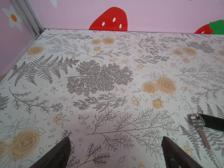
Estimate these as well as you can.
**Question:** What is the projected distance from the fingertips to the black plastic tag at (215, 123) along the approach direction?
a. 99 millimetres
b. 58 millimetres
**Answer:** b

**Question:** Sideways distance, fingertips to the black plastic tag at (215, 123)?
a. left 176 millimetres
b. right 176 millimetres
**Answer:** b

